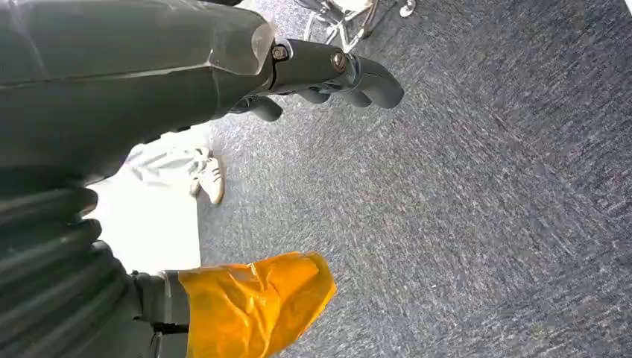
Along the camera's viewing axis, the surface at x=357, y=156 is 0.883 m out.
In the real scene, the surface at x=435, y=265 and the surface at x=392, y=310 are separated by 0.145 m, point to point.
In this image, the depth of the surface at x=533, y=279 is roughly 0.520 m.
